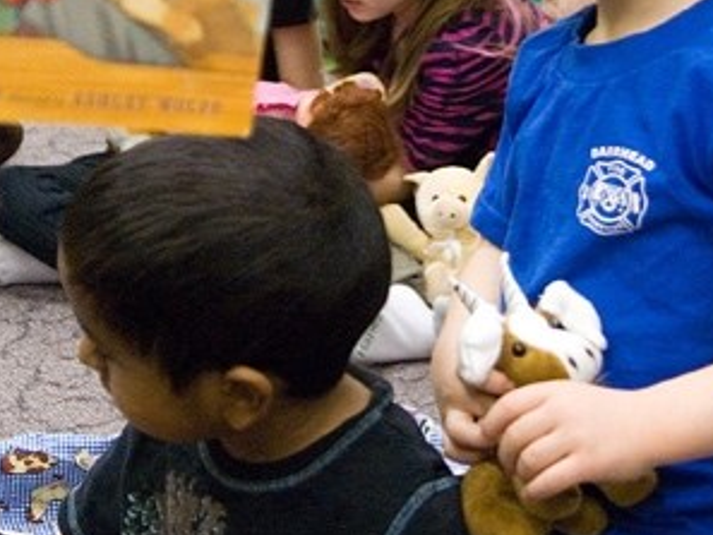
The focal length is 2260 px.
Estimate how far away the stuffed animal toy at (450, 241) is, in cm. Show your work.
Endpoints: (423, 172), (440, 310)
True size ≈ 18.8 cm
Apparent size = √((440 - 423)² + (310 - 172)²) = 139 px
Depth = focal length · true size / apparent size = 2260 · 18.8 / 139 = 305.7 cm
